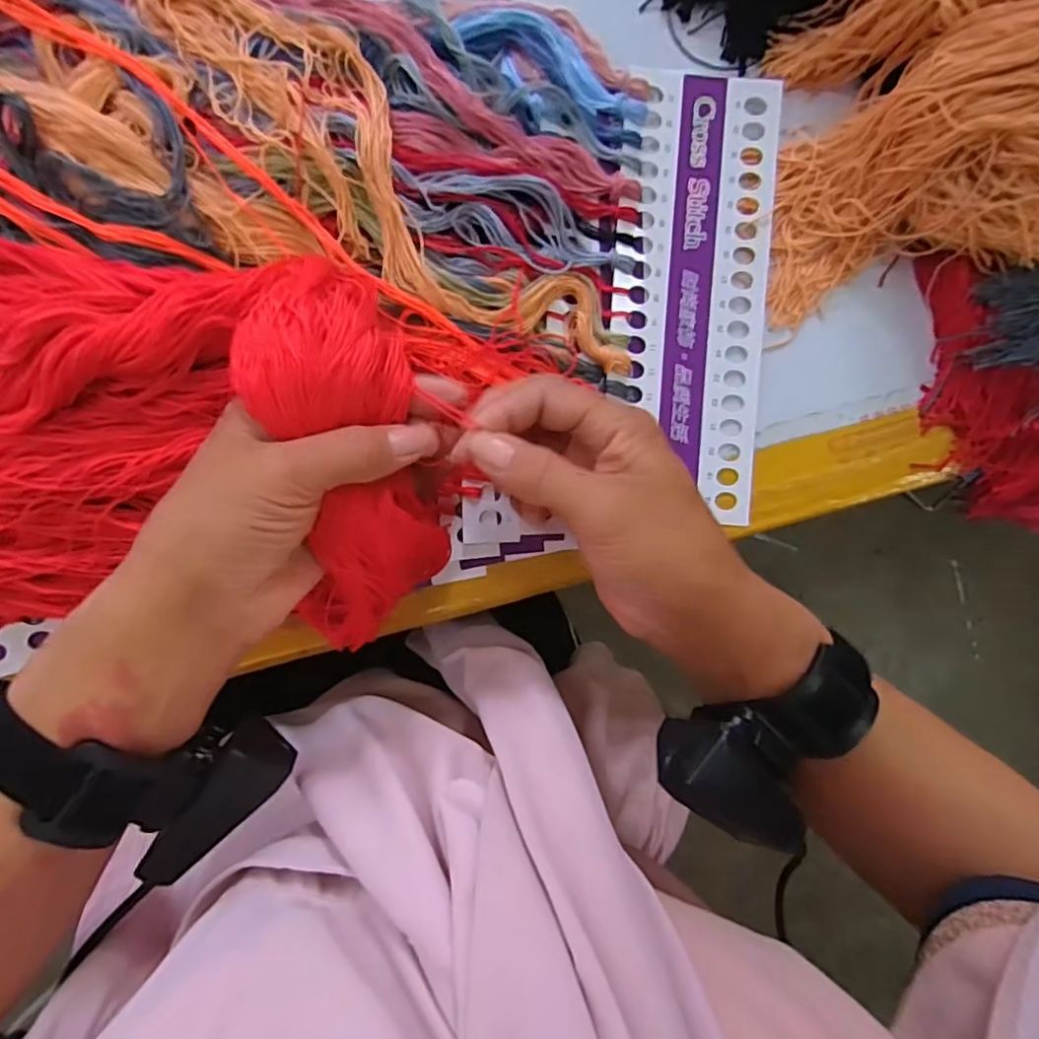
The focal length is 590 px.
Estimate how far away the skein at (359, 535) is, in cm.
25.8
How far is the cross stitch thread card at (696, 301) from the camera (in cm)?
32.2
